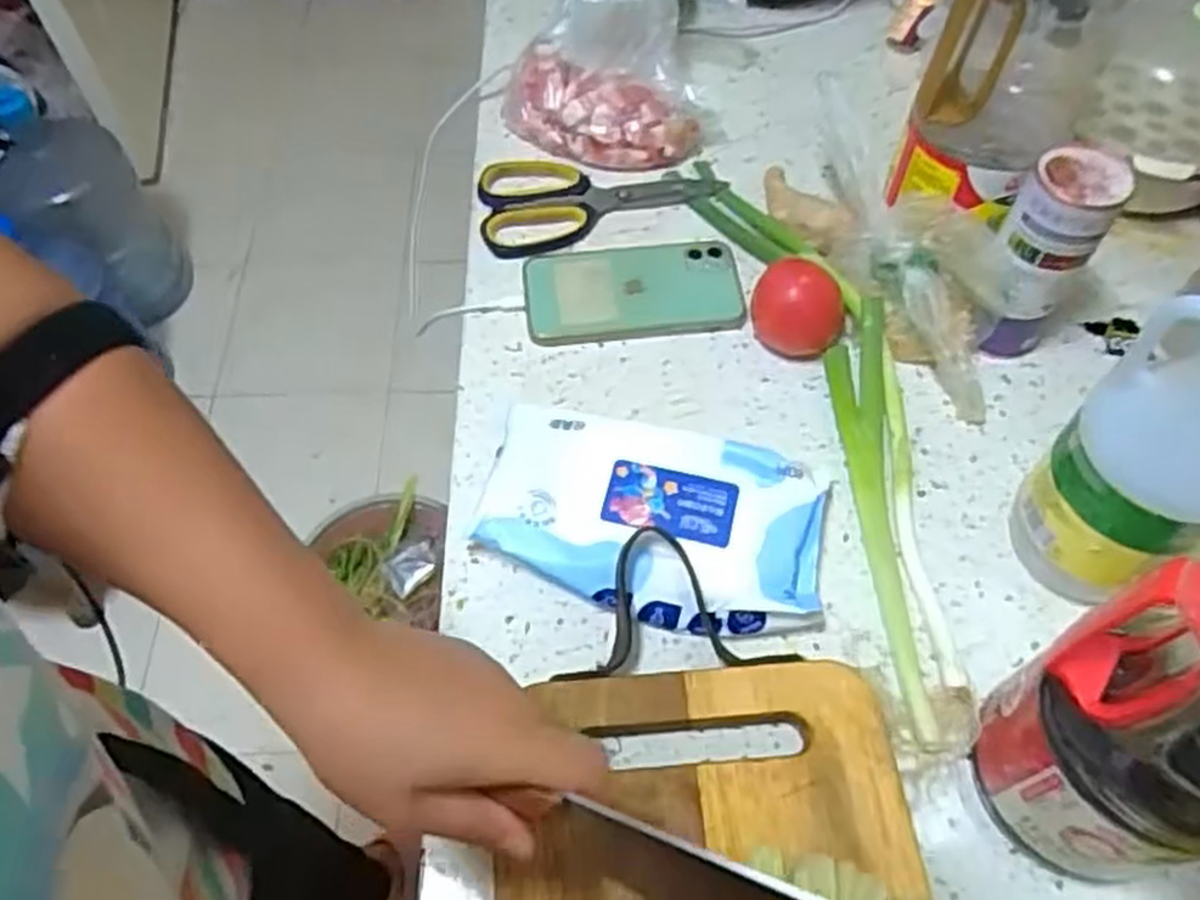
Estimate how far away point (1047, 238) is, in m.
0.540
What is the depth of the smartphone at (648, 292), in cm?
63.7
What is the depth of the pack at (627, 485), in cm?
52.9
